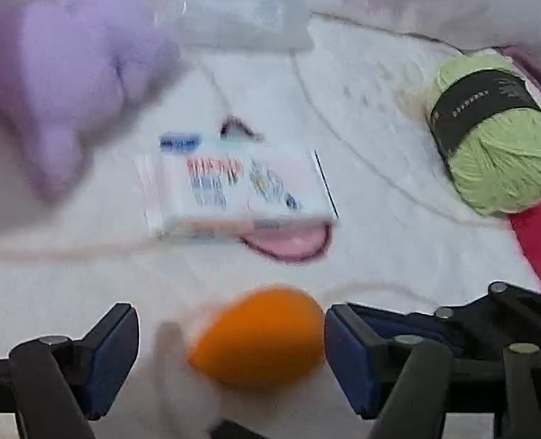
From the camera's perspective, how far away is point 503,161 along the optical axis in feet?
1.042

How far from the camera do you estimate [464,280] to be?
0.310m

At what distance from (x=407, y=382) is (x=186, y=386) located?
124 mm

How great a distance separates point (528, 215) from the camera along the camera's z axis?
37.3 centimetres

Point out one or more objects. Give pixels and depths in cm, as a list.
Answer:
- sponge (255, 347): 18.6 cm

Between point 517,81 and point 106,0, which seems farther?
point 517,81

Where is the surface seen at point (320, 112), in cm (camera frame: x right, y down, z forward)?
(3.2, -6.7, 32.8)

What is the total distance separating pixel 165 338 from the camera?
0.659 ft

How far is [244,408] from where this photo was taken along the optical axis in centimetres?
19.9

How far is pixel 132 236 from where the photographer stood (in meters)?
0.223

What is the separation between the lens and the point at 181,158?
9.70 inches

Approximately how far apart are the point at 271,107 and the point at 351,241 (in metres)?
0.092

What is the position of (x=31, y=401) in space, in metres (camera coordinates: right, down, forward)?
(-0.038, 0.030, 0.075)

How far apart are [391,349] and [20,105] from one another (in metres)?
0.188

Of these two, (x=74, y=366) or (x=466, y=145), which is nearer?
(x=74, y=366)

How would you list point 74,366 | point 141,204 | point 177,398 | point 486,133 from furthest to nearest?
1. point 486,133
2. point 141,204
3. point 177,398
4. point 74,366

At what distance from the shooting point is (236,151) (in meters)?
0.263

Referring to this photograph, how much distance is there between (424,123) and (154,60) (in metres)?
0.212
